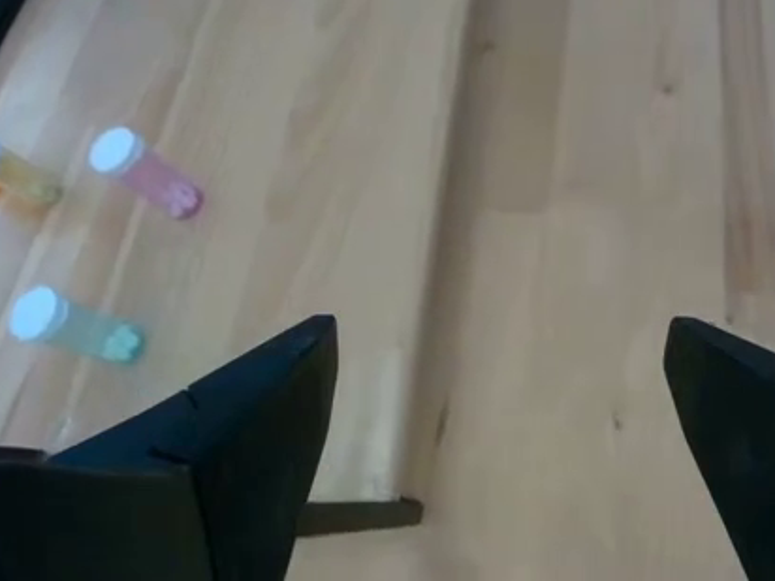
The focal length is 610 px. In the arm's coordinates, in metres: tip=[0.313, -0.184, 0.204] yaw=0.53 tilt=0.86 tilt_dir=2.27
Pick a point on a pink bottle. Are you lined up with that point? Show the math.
Pink bottle: at (123, 158)
Where the gripper would land, going straight down: (552, 495)
Gap right in the image ≈ -0.199 m
Gap up in the image ≈ 0.153 m
Image right, in the arm's axes = (cos(yaw), sin(yaw)) = (cos(0.53), sin(0.53)) = (0.863, 0.506)
Image up, in the arm's axes = (-sin(yaw), cos(yaw)) = (-0.506, 0.863)
Move = gap right · image right + gap up · image up = -0.199 · (0.863, 0.506) + 0.153 · (-0.506, 0.863) = (-0.249, 0.031) m
Goal = tip + move = (0.313, -0.184) + (-0.249, 0.031) = (0.064, -0.153) m
Length of the move = √((-0.249)² + 0.031²) = 0.251 m
Lined up (within 0.02 m)? 0.251 ≥ 0.02, so no
